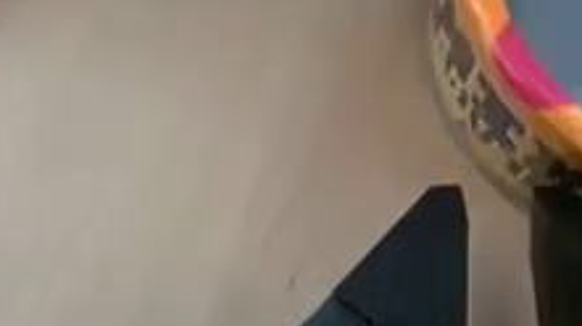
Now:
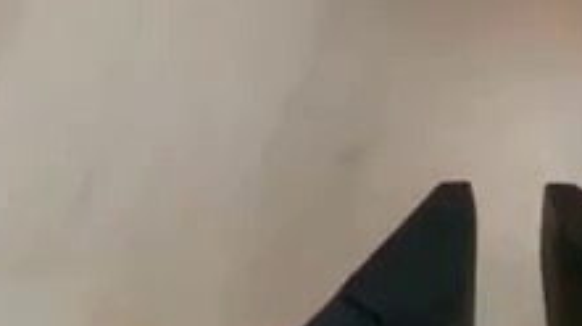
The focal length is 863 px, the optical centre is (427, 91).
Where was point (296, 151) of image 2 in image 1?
out of view
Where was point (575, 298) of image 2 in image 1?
on the gripper
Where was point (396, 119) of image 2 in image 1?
out of view
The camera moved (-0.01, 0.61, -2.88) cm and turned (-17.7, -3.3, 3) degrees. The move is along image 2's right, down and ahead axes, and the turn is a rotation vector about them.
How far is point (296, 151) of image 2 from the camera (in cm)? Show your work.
Match in image 1: out of view, so can't triangulate
Depth by eye ≈ 14.0 cm
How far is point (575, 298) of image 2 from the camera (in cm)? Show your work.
Match in image 1: it moves with the camera, so can't triangulate
Depth by eye ≈ 8.7 cm
